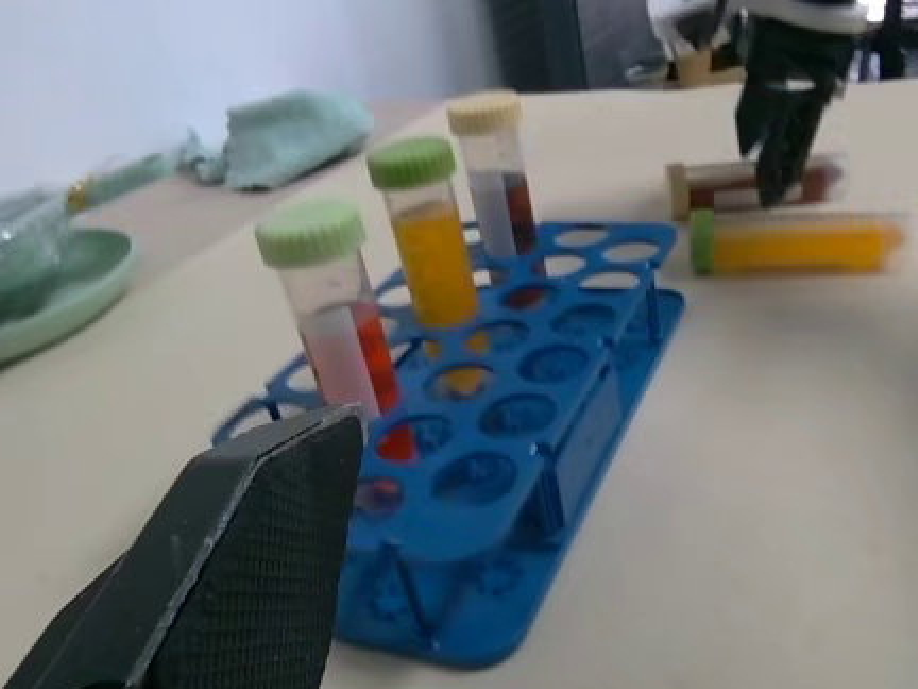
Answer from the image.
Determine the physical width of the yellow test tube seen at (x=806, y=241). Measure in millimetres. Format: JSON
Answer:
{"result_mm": 29}
